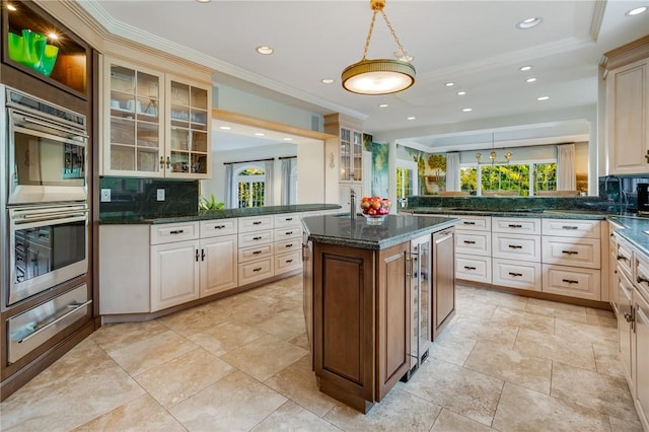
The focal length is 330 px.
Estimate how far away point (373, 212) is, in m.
2.479
